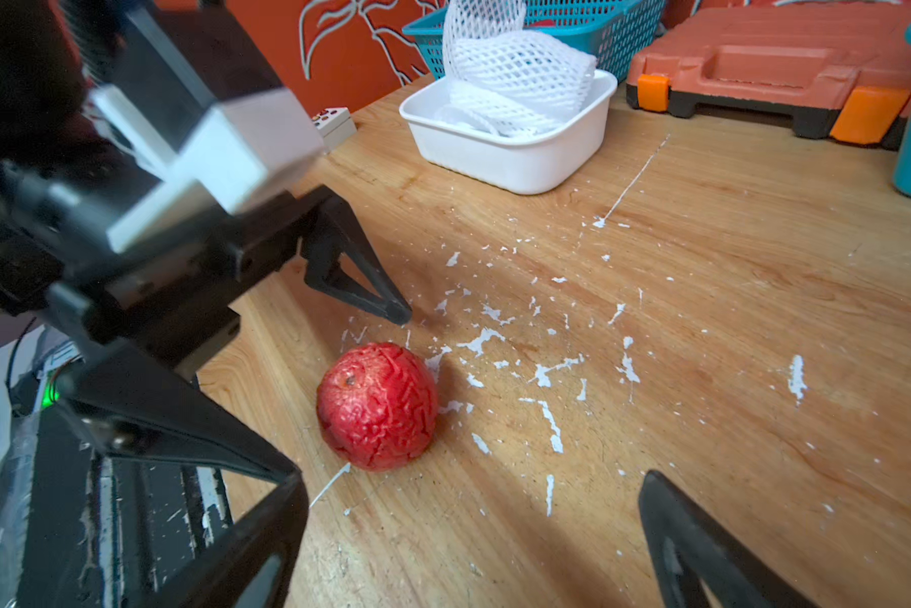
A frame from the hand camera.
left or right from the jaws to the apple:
left
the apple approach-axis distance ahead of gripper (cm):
6.8
